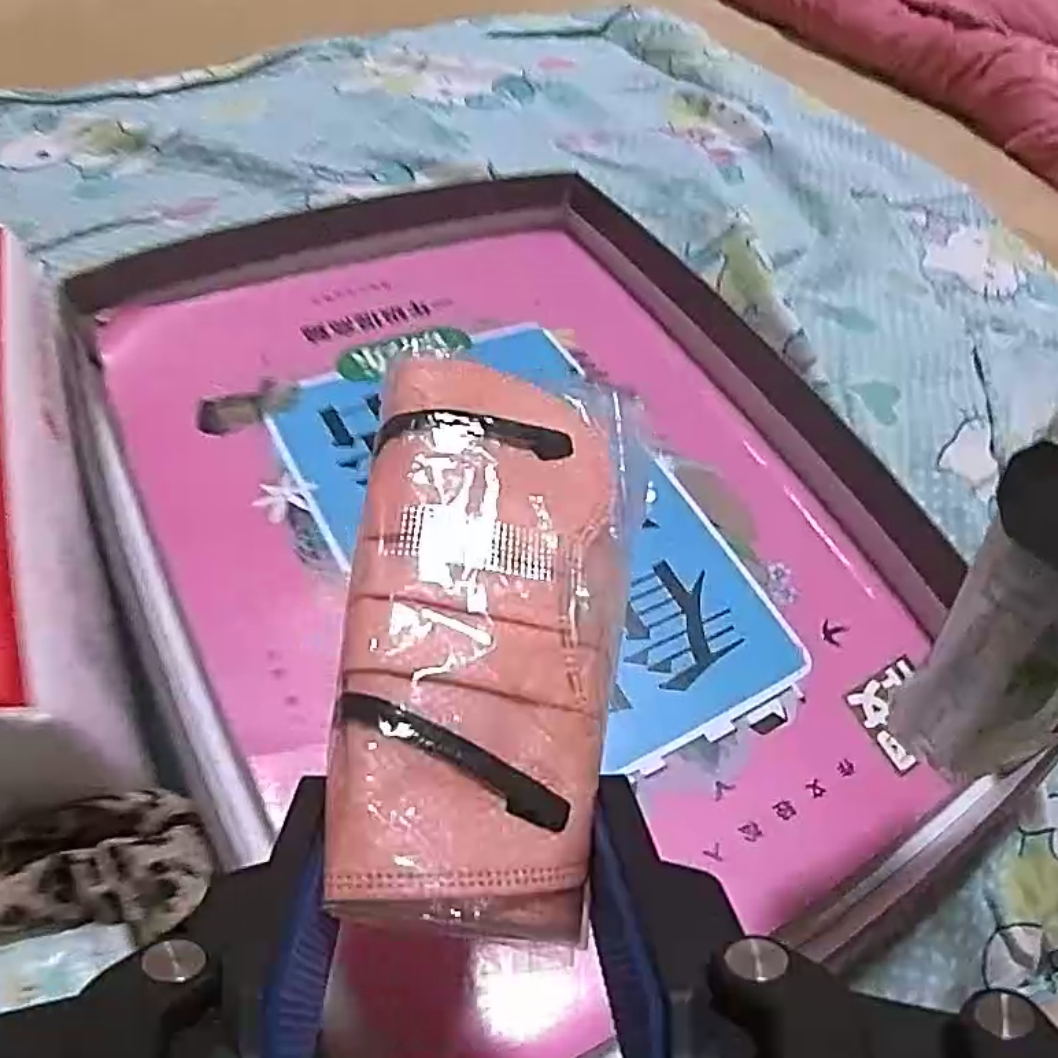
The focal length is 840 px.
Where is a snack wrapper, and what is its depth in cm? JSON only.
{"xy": [488, 581], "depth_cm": 12.0}
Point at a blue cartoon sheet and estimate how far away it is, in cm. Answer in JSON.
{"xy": [938, 333], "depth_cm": 34.4}
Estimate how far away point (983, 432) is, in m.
0.309
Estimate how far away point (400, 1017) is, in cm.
17.2
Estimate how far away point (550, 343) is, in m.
0.312
